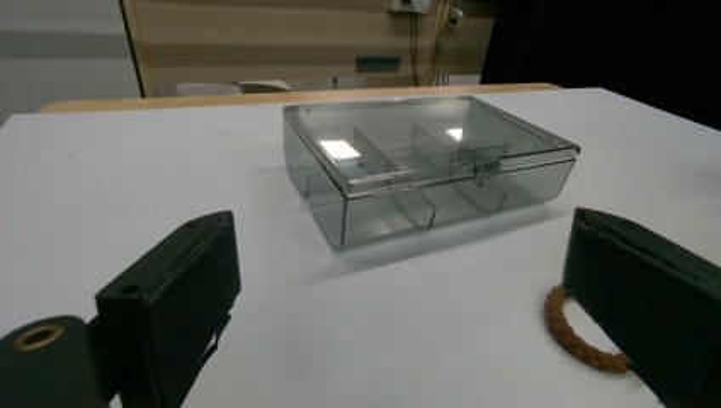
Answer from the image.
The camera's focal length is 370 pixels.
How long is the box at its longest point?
201 mm
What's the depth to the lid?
340 mm
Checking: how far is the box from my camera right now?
203 mm
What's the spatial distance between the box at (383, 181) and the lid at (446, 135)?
161 mm
